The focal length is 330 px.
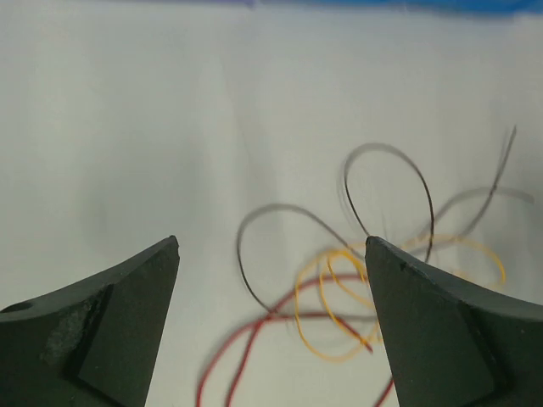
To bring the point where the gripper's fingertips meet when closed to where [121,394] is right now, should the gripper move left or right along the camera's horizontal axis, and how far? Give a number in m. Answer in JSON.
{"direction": "left", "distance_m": 0.042}

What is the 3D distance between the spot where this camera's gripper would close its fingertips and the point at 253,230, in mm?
134

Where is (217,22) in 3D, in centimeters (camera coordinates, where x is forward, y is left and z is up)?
(29.0, 5.0, 16.2)

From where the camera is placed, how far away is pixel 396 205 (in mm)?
320

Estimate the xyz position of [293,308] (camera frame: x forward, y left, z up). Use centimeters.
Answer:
(28.5, -1.7, -8.8)

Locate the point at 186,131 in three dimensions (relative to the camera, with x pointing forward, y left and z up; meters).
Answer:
(0.275, 0.073, 0.062)

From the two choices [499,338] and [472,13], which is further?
[472,13]

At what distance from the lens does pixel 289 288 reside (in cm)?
28.6

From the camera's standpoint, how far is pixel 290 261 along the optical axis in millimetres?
288

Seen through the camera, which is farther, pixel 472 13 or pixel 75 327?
pixel 472 13

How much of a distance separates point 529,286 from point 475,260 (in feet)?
0.249

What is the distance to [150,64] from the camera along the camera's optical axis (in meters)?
0.272

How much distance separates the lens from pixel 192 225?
0.885ft

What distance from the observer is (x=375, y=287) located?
13.8 centimetres

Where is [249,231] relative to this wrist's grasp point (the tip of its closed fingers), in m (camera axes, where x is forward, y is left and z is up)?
(0.132, 0.019, -0.004)

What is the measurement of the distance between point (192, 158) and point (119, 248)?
0.091 m

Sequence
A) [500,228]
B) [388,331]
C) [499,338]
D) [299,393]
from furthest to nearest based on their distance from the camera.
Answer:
[500,228] → [299,393] → [388,331] → [499,338]

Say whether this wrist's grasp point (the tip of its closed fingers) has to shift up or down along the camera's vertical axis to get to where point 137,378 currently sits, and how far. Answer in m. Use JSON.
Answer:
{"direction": "down", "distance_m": 0.038}

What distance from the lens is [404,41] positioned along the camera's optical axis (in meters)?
0.338

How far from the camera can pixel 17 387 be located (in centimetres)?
6.1

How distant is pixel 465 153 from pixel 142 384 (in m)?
0.360

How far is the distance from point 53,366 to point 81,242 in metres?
0.208

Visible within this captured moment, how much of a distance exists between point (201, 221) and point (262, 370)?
0.134 metres

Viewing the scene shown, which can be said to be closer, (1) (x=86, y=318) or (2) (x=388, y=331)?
(1) (x=86, y=318)

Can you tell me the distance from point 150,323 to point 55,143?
0.200 metres

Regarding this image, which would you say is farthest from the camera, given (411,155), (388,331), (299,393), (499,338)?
(411,155)

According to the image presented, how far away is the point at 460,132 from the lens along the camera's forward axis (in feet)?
1.140
